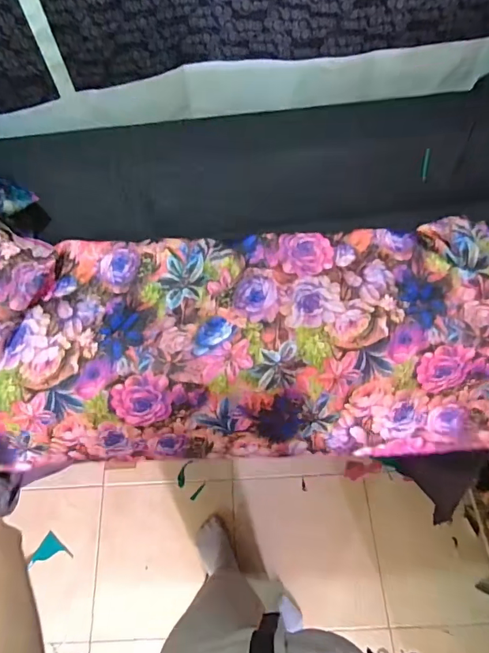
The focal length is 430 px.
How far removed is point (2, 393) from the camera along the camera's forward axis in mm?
501

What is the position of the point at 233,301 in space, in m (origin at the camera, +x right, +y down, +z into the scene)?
(-0.015, -0.029, 0.548)

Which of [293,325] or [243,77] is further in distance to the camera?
[243,77]

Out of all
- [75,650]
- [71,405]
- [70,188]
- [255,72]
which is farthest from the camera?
[75,650]

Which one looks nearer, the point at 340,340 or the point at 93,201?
the point at 340,340

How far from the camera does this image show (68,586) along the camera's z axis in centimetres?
117.1

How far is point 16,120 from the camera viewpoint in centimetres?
81.9

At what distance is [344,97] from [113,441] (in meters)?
0.827

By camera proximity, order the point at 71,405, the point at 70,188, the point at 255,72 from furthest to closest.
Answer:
the point at 255,72 → the point at 70,188 → the point at 71,405

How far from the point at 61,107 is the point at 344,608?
139.8 centimetres

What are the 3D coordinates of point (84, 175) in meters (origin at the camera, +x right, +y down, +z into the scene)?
(-0.253, -0.234, 0.676)

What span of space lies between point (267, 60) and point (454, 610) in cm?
141.0

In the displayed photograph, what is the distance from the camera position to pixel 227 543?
1.199 meters

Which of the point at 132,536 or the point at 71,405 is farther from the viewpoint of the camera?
the point at 132,536

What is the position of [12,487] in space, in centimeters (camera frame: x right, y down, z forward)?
(-43.0, 30.1, 76.2)

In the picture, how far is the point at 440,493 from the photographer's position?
39.61 inches

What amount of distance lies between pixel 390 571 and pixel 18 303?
3.933 ft

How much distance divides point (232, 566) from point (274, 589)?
0.422 feet

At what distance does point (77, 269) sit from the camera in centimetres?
57.9

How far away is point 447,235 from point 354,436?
284 millimetres

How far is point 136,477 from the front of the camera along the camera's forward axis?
51.48 inches

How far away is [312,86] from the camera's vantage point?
92.5cm

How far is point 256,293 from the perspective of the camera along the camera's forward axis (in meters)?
0.554
